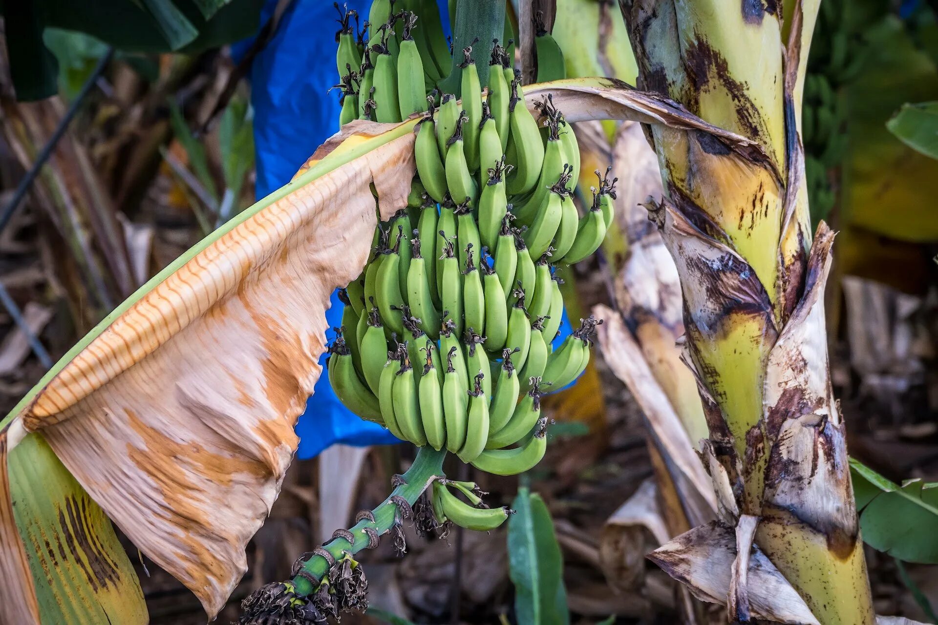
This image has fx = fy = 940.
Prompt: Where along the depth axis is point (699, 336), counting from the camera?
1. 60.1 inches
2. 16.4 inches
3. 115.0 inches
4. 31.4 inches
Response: 1.

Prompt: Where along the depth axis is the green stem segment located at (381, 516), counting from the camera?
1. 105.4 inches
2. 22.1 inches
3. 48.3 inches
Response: 3.

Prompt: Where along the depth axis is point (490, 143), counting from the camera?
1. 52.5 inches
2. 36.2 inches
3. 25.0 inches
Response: 1.

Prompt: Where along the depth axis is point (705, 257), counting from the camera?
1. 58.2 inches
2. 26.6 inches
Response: 1.

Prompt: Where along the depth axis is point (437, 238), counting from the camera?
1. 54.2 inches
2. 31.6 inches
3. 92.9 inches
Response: 1.

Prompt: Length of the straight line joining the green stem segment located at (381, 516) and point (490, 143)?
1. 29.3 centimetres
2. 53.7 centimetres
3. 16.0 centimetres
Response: 2.

